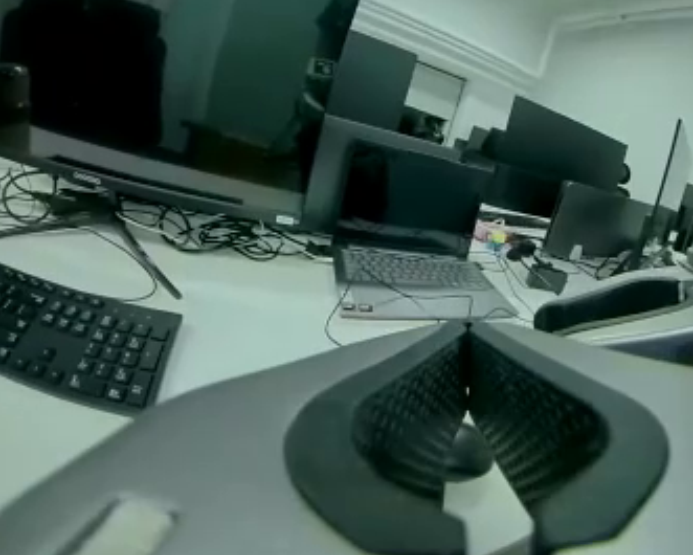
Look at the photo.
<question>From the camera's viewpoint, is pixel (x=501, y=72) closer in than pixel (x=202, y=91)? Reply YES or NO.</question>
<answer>NO</answer>
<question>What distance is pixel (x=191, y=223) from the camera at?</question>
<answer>585mm</answer>
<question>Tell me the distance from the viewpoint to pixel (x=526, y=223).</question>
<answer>1108mm</answer>
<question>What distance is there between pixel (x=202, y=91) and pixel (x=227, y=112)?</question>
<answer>40mm</answer>
